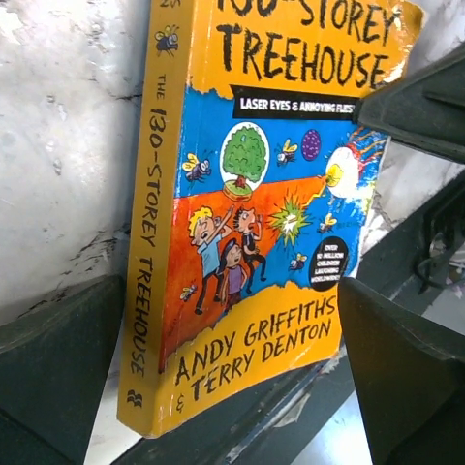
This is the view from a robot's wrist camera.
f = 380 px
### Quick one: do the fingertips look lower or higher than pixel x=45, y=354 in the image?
Higher

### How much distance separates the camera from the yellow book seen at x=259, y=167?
0.157m

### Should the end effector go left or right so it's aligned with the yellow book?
Right

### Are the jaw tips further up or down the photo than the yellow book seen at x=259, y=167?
Down

